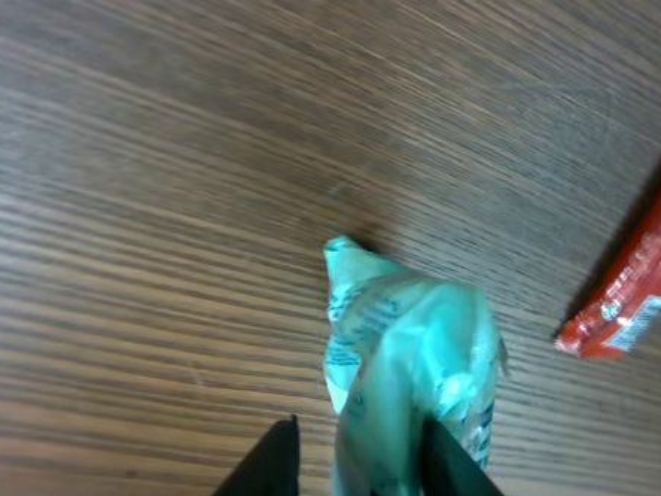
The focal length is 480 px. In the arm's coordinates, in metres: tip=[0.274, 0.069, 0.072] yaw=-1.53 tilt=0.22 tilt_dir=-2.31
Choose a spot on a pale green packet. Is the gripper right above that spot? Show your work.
Pale green packet: at (414, 355)
Spot straight below the gripper: (357, 444)
Offset right in the picture ≈ 0.011 m
Offset up in the picture ≈ 0.021 m
Picture right, in the arm's axes = (cos(yaw), sin(yaw)) = (cos(-1.53), sin(-1.53)) = (0.041, -0.999)
Picture up, in the arm's axes = (-sin(yaw), cos(yaw)) = (0.999, 0.041)
Move = offset right × picture right + offset up × picture up = 0.011 × (0.041, -0.999) + 0.021 × (0.999, 0.041) = (0.021, -0.010) m
New position = tip + move = (0.274, 0.069) + (0.021, -0.010) = (0.295, 0.059) m
Length of the move = √(0.021² + (-0.010)²) = 0.023 m
Lined up (within 0.02 m)? 0.023 ≥ 0.02, so no
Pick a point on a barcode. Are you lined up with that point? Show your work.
Barcode: at (633, 329)
Spot straight below the gripper: (357, 444)
Offset right in the picture ≈ 0.123 m
Offset up in the picture ≈ -0.045 m (measured parallel to the ground, though from here the point appears above the landing spot)
Picture right, in the arm's axes = (cos(yaw), sin(yaw)) = (cos(-1.53), sin(-1.53)) = (0.041, -0.999)
Picture up, in the arm's axes = (-sin(yaw), cos(yaw)) = (0.999, 0.041)
Move = offset right × picture right + offset up × picture up = 0.123 × (0.041, -0.999) + (-0.045) × (0.999, 0.041) = (-0.040, -0.125) m
New position = tip + move = (0.274, 0.069) + (-0.040, -0.125) = (0.234, -0.056) m
Length of the move = √((-0.040)² + (-0.125)²) = 0.131 m
Lined up (within 0.02 m)? 0.131 ≥ 0.02, so no
